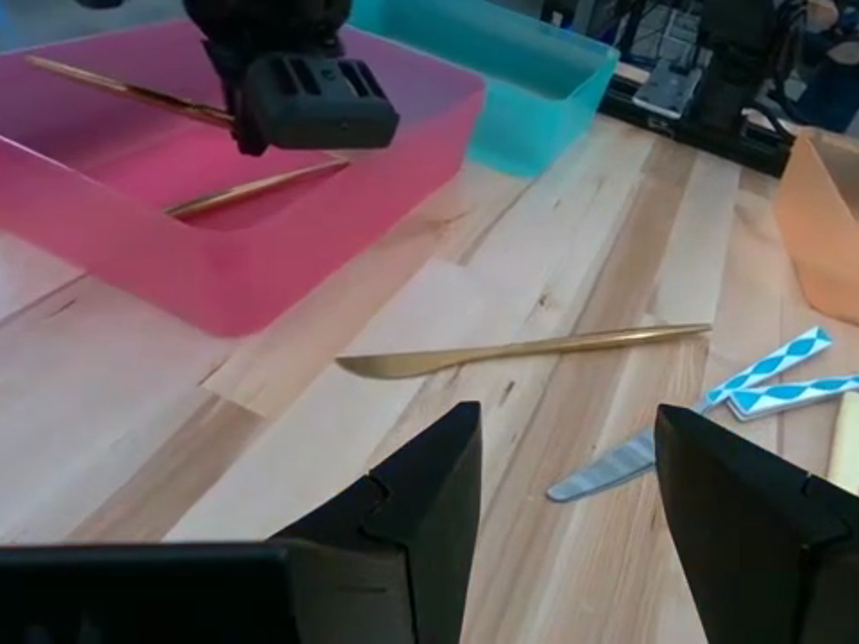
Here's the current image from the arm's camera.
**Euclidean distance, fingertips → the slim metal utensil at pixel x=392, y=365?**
7.5 in

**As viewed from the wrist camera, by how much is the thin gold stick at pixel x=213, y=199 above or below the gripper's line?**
up: 0.4 in

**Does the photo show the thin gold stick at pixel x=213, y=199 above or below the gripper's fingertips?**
above

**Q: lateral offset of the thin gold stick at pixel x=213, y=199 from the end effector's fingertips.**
left: 7.5 in

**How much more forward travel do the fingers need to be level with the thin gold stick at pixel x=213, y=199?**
9.8 in

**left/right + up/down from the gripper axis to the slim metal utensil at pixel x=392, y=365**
left: 2.8 in, down: 2.4 in

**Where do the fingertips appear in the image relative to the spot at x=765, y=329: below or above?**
below

